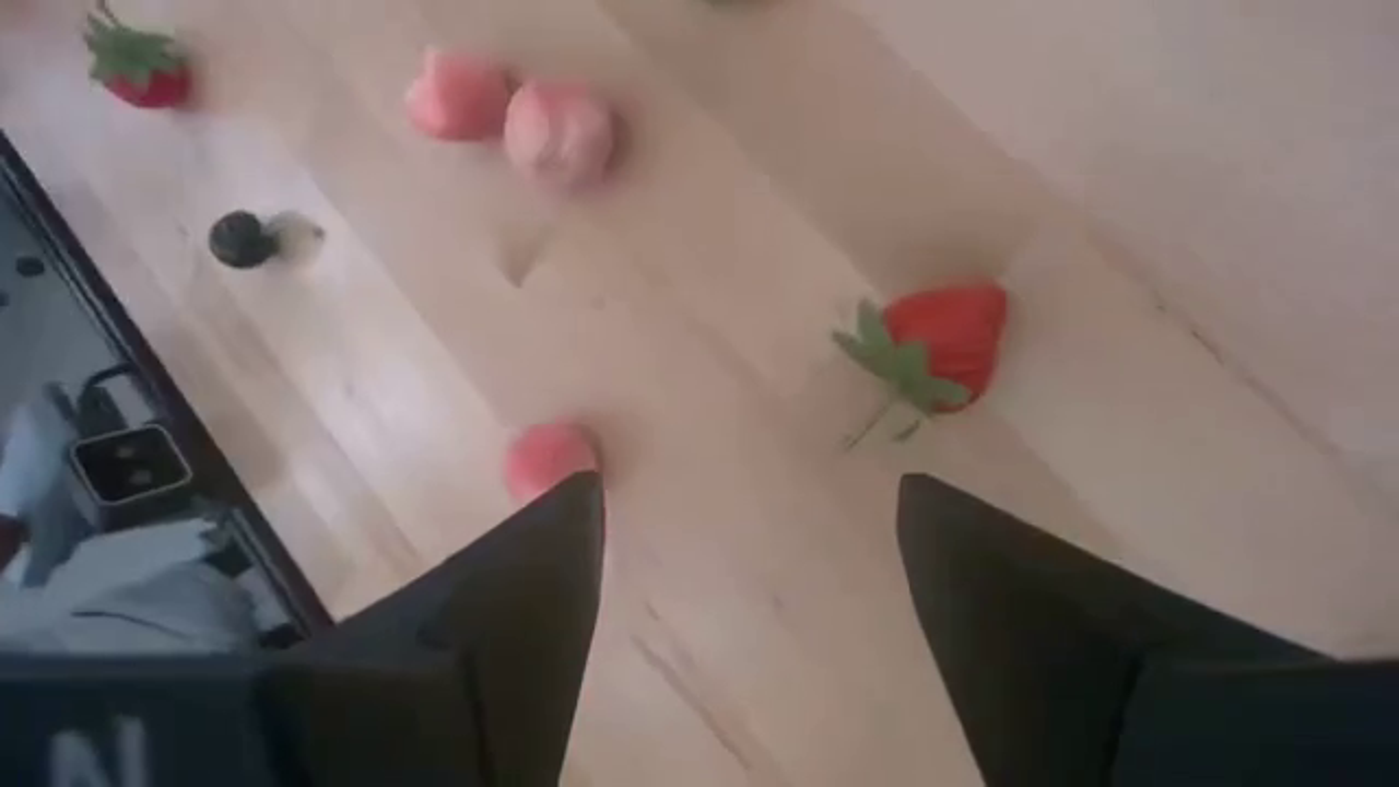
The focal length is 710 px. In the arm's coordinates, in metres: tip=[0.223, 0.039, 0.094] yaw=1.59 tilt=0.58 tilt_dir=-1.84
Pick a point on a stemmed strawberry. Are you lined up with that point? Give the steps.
Stemmed strawberry: pixel (938, 344)
Where the gripper would land: (920, 405)
Error right in the picture ≈ 0.004 m
Error up in the picture ≈ 0.016 m
Picture right, in the arm's axes = (cos(yaw), sin(yaw)) = (cos(1.59), sin(1.59)) = (-0.019, 1.000)
Picture up, in the arm's axes = (-sin(yaw), cos(yaw)) = (-1.000, -0.019)
Move = error right × picture right + error up × picture up = 0.004 × (-0.019, 1.000) + 0.016 × (-1.000, -0.019) = (-0.016, 0.004) m
Target = tip + move = (0.223, 0.039) + (-0.016, 0.004) = (0.207, 0.043) m
Length of the move = √((-0.016)² + 0.004²) = 0.016 m
Lined up (within 0.02 m)? 0.016 < 0.02, so yes
